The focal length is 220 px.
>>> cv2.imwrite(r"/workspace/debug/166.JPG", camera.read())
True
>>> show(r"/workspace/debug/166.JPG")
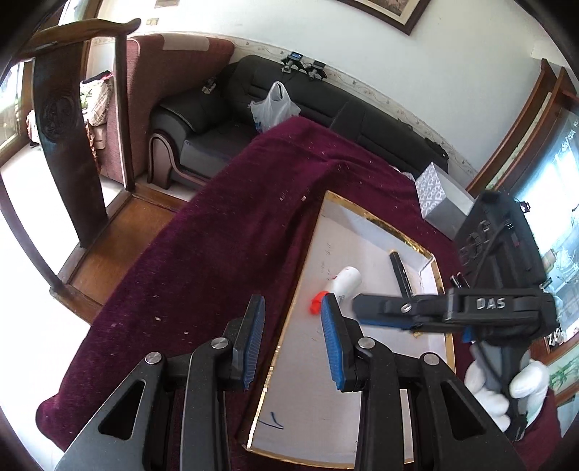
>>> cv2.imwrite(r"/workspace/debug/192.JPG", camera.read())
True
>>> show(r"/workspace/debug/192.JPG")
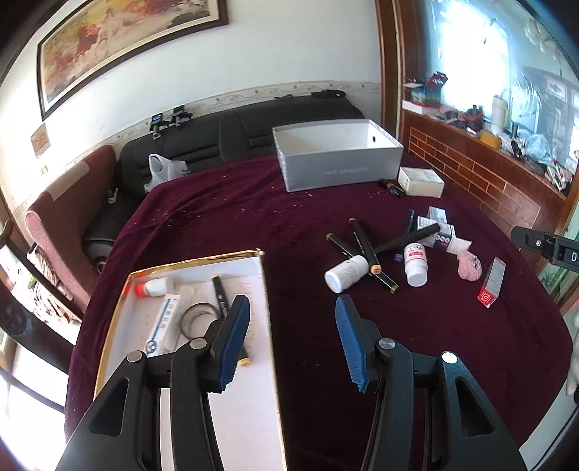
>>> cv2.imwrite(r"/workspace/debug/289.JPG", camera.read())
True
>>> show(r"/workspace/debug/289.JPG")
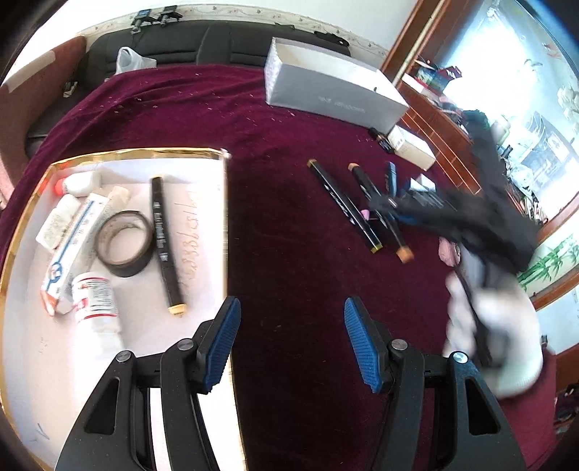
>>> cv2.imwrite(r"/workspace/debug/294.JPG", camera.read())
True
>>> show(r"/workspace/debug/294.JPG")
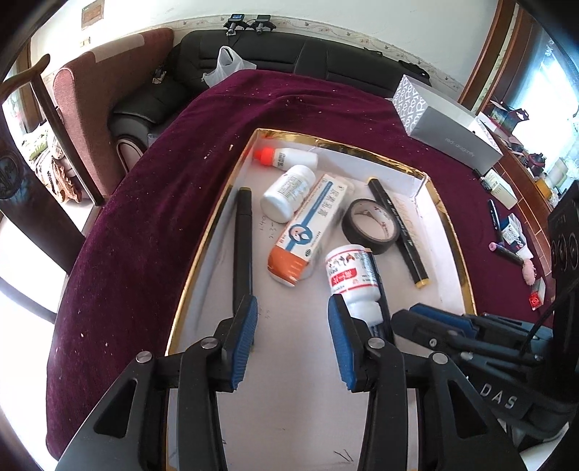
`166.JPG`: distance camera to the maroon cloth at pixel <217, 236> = 220mm
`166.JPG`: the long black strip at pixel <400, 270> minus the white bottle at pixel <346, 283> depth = 76mm
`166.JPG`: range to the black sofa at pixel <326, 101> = 1225mm
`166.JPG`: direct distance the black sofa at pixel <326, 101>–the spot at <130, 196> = 1274mm
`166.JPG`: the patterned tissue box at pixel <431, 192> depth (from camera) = 512mm
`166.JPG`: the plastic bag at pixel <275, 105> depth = 1058mm
